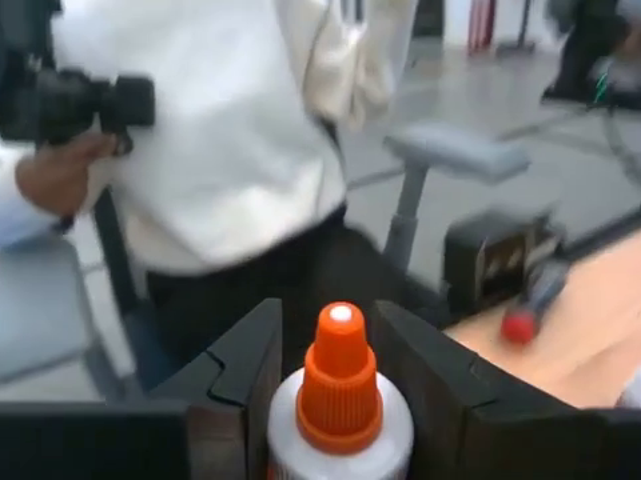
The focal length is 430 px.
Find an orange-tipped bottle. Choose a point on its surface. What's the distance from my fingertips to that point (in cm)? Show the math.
Where the fingertips would meet: at (336, 316), depth ≈ 10.9 cm
Orange-tipped bottle: at (341, 424), depth ≈ 7.1 cm
Ahead = object depth - fingertip depth = 7.1 - 10.9 = -3.8 cm
Right of the fingertips ≈ -0.3 cm
Down from the fingertips ≈ 1.1 cm
Total distance = √(ahead² + right² + down²) = √((-3.8)² + (-0.3)² + 1.1²) = 4.0 cm
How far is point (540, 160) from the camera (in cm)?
226.4
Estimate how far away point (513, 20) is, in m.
4.701
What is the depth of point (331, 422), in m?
0.071
